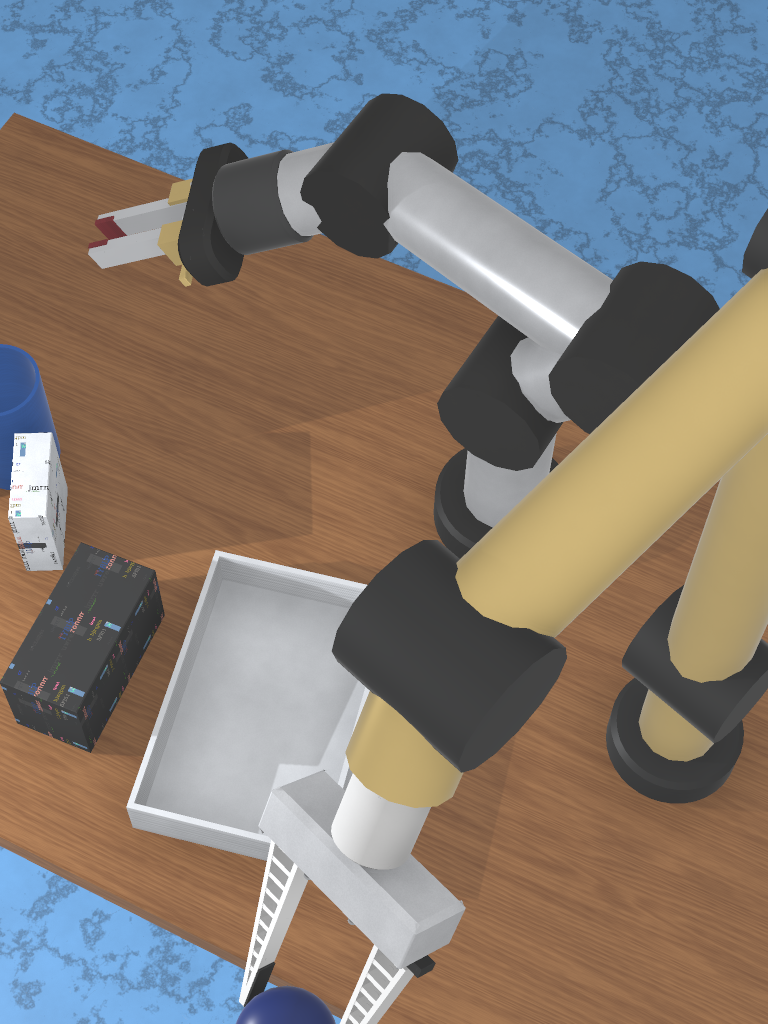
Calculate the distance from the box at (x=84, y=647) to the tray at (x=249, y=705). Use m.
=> 0.14 meters
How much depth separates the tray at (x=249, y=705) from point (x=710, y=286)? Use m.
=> 1.04 meters
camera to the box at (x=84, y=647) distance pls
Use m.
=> 1.24 meters
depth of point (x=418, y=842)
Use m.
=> 1.24 meters
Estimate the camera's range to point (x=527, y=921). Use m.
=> 1.22 meters
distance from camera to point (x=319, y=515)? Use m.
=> 1.38 meters
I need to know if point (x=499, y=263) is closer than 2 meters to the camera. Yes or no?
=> yes
